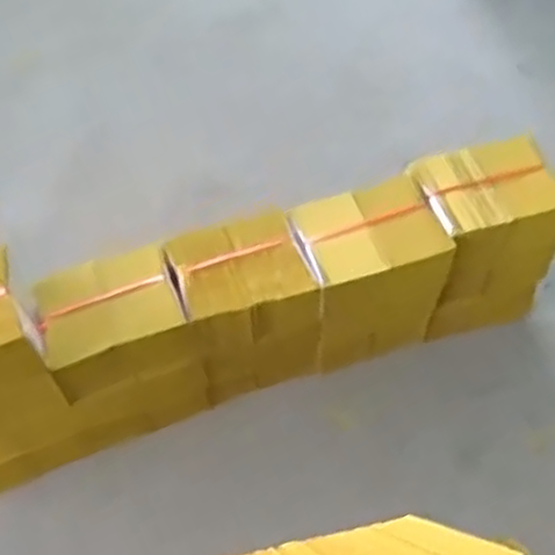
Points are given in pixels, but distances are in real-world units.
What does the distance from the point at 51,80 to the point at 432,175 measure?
101.7cm

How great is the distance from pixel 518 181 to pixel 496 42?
0.887 metres

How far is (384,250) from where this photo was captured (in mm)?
1182

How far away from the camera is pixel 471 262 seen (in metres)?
1.318

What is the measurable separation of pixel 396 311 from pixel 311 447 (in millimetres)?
300

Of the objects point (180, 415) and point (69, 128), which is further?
point (69, 128)

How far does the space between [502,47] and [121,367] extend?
1.338 metres

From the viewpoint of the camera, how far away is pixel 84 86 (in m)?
1.828

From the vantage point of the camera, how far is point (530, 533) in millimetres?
1387

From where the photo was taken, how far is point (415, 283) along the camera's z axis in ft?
4.331

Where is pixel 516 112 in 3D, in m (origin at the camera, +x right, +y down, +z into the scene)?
(0.598, -0.414, 1.962)

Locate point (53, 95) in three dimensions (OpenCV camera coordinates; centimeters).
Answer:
(-52.7, -42.7, 180.7)

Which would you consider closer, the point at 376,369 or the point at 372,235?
the point at 372,235

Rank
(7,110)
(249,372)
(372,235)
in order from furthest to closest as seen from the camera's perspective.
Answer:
(7,110) → (249,372) → (372,235)

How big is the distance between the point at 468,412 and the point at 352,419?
0.210 metres

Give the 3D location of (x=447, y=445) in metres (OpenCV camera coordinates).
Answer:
(0.314, 0.310, 1.416)

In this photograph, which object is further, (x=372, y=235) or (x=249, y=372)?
(x=249, y=372)

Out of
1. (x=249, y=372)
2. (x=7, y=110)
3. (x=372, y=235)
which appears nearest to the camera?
(x=372, y=235)

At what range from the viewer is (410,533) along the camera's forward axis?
0.479 meters

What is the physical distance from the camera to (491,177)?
120.8 cm

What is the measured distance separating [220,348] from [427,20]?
1.167m

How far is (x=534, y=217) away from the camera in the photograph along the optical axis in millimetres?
1233

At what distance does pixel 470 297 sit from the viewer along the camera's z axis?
1.350 meters
